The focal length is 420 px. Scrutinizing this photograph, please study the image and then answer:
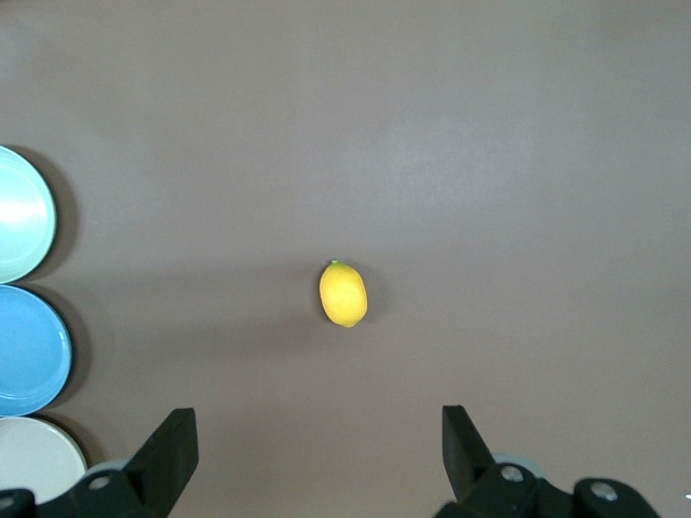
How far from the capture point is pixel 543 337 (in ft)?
1.995

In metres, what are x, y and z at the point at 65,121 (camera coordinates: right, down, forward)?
(-0.407, -0.201, 0.595)

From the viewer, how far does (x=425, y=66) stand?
57.0 centimetres

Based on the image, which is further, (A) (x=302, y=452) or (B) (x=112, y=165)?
(A) (x=302, y=452)

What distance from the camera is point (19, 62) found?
1.928 feet

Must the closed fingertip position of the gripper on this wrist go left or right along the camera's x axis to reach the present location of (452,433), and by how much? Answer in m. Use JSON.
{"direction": "right", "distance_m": 0.044}

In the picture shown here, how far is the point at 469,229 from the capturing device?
1.948ft

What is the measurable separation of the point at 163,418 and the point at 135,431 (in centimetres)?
5.1

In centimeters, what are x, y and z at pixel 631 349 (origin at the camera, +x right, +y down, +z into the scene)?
(41.4, 13.0, 60.6)

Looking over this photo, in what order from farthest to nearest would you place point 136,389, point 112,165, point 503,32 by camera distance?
point 136,389
point 112,165
point 503,32

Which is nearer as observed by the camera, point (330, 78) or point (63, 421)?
point (330, 78)

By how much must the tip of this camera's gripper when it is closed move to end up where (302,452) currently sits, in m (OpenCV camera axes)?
(-0.059, 0.237, 0.478)

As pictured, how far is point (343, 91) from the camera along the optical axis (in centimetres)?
57.7

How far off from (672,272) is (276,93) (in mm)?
615

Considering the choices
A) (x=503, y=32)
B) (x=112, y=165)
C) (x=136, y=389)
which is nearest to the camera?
(x=503, y=32)

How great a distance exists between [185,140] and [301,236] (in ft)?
0.705

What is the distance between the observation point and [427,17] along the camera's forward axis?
0.563 metres

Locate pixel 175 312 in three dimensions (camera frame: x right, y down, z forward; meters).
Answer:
(-0.258, 0.077, 0.623)

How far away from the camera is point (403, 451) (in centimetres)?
63.6

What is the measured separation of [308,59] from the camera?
22.60 inches

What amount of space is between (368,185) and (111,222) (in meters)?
0.380

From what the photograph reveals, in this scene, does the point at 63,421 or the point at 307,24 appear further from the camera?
the point at 63,421

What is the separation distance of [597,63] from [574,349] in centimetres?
40.1

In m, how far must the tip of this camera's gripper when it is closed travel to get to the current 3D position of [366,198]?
0.456

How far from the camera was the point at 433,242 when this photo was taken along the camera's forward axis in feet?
1.962

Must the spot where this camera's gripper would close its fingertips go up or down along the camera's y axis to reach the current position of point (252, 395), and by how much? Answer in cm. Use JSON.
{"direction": "down", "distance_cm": 14.5}

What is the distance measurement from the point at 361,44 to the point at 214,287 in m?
0.402
